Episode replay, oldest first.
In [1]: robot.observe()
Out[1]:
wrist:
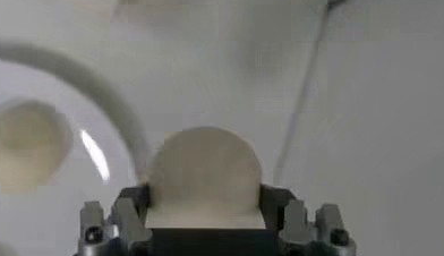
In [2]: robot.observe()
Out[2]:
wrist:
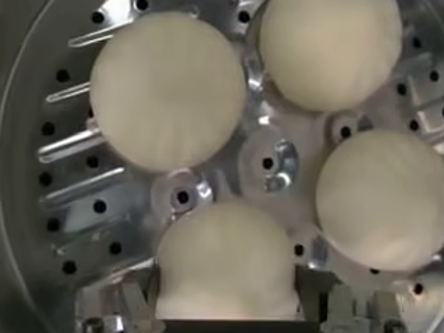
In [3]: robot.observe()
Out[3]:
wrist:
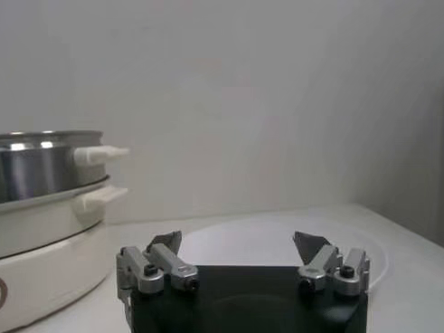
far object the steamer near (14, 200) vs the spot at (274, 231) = the spot at (274, 231)
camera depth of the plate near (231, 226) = 57.7 cm
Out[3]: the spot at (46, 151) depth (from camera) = 34.7 cm
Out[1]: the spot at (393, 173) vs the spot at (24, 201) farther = the spot at (393, 173)
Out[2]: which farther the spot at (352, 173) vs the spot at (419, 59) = the spot at (419, 59)
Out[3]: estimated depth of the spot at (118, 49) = 69.7 cm
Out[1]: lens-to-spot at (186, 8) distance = 48.1 cm
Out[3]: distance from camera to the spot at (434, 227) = 75.8 cm
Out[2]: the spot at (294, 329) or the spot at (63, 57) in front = the spot at (294, 329)
